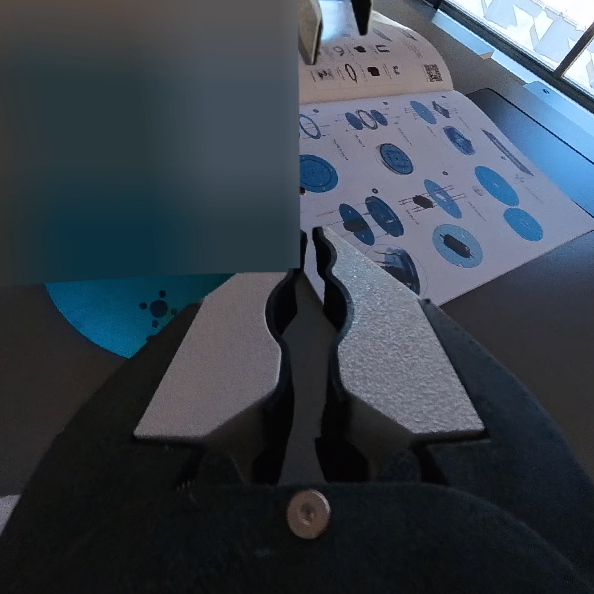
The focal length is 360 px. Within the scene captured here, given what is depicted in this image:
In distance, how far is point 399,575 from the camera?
4.7cm

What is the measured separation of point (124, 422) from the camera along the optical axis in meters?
0.071

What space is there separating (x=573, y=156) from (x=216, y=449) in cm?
46.9

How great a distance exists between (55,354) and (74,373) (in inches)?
0.51

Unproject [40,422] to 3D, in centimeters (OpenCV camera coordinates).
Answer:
(-10.3, 4.9, 15.6)

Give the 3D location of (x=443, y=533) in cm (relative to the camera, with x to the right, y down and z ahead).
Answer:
(2.0, 3.1, 5.0)

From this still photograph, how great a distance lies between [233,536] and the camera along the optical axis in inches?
2.04

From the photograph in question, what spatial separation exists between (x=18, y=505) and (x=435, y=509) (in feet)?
0.206

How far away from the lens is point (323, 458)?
0.560ft

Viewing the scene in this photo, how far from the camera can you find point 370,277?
0.104 metres

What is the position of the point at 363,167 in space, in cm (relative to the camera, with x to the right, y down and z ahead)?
(5.5, -10.5, 27.8)

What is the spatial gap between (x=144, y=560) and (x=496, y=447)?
56 millimetres

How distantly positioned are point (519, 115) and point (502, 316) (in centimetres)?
29.8

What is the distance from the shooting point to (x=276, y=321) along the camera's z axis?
0.099 metres

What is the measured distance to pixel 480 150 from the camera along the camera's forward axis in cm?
32.7

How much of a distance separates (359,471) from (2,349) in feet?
0.547

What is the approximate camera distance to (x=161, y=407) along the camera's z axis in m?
0.073

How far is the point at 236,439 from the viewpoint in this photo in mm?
70
